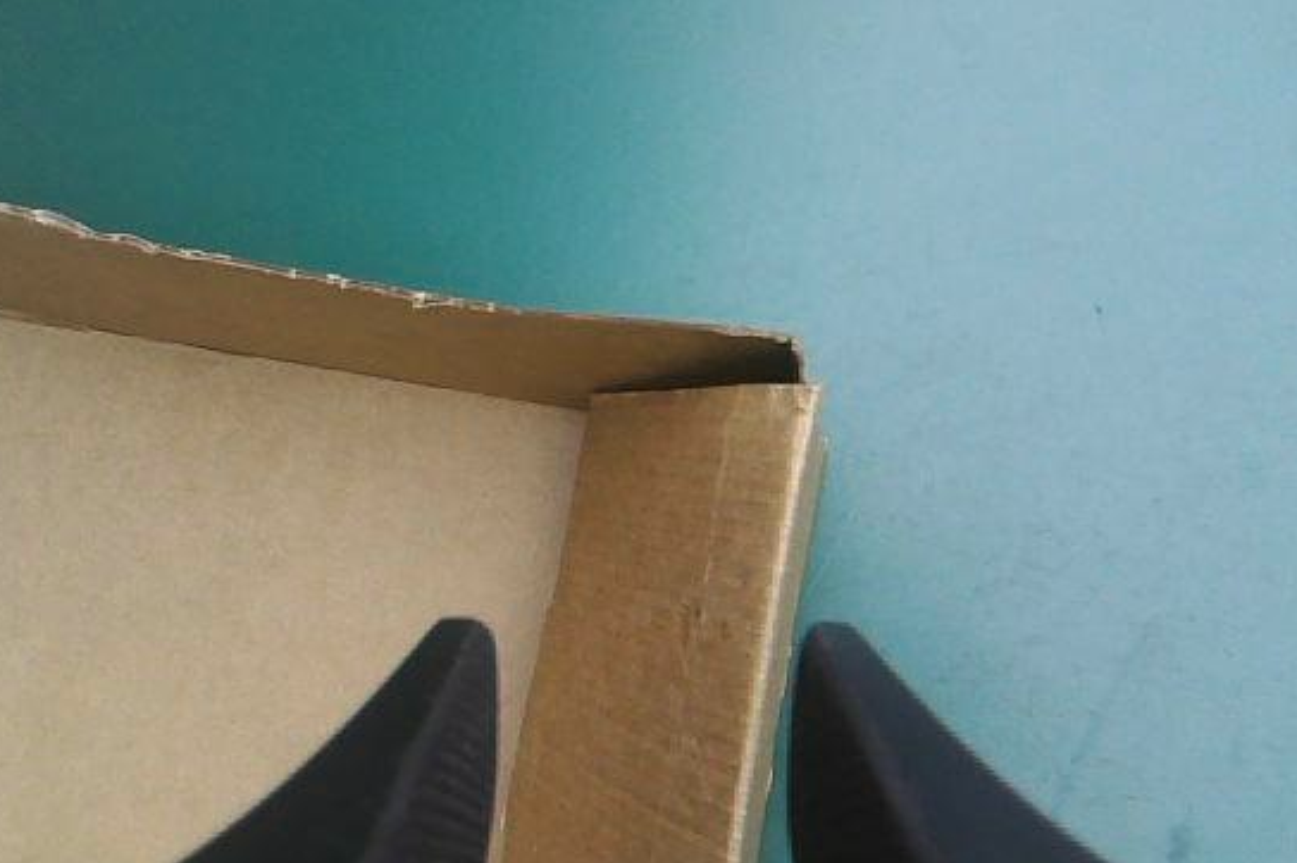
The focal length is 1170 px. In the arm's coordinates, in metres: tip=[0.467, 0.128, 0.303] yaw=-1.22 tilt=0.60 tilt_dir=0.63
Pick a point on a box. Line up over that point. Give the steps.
Box: at (184, 487)
Going straight down, the gripper lands at: (770, 676)
Gap right in the image ≈ -0.164 m
Gap up in the image ≈ 0.048 m
Image right, in the arm's axes = (cos(yaw), sin(yaw)) = (cos(-1.22), sin(-1.22)) = (0.344, -0.939)
Image up, in the arm's axes = (-sin(yaw), cos(yaw)) = (0.939, 0.344)
Move = gap right * image right + gap up * image up = -0.164 * (0.344, -0.939) + 0.048 * (0.939, 0.344) = (-0.011, 0.171) m
Target = tip + move = (0.467, 0.128) + (-0.011, 0.171) = (0.456, 0.299) m
Length of the move = sqrt((-0.011)^2 + 0.171^2) = 0.171 m
Already lined up (within 0.02 m)? 0.171 >= 0.02, so no
